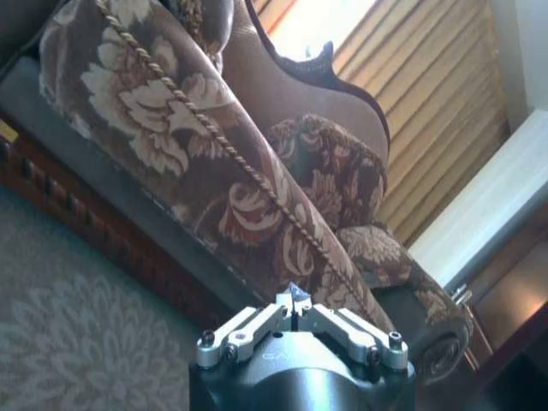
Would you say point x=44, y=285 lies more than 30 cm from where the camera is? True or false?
true
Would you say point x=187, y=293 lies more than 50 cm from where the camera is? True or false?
true
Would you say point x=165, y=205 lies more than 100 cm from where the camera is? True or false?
false
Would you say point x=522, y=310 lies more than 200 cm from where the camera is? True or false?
true
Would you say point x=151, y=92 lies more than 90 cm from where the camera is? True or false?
false
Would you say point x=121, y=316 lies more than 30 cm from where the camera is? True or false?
true
